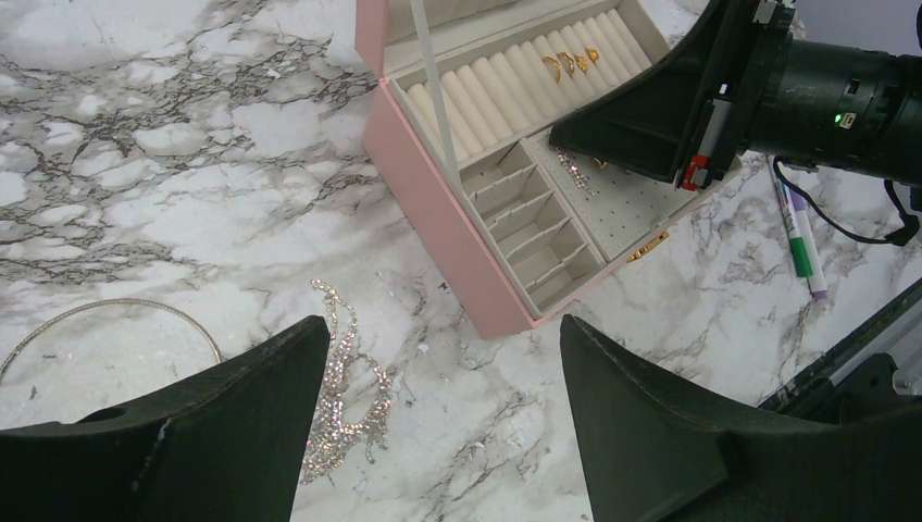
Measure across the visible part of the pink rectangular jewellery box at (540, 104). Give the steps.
Actual span: about 24.2 cm
Edge pixels: (394, 195), (658, 32)
Span in pixels = sqrt((658 - 394)^2 + (195 - 32)^2) = 310 px
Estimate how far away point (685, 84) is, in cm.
25.3
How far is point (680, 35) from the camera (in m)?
0.50
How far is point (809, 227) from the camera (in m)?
0.49
